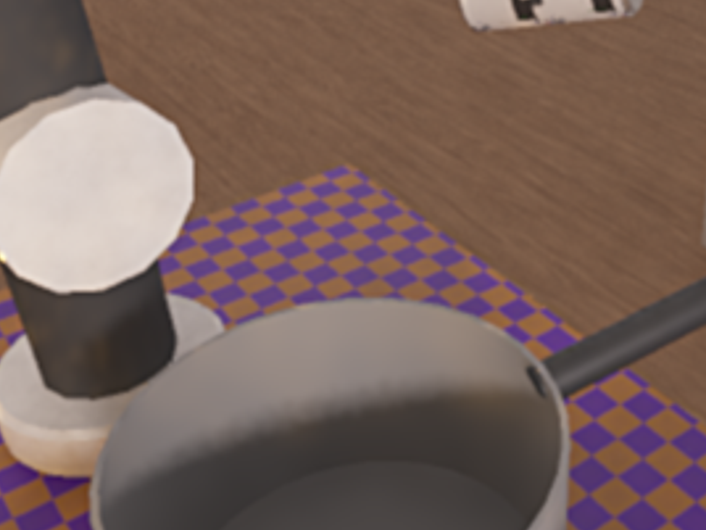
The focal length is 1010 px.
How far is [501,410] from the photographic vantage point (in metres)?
0.519

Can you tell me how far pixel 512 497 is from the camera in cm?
54.4

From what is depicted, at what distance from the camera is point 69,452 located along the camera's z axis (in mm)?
601

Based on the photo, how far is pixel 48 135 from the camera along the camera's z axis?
0.505m

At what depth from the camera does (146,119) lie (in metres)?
0.531

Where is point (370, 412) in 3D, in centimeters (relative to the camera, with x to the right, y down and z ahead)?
(1.1, 8.1, 56.9)

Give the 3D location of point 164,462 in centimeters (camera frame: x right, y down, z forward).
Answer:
(-8.6, 9.3, 51.2)

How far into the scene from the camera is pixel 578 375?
1.530 ft

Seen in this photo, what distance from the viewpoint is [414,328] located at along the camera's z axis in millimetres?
529

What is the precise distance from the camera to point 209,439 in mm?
537

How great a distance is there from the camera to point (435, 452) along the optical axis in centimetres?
57.3
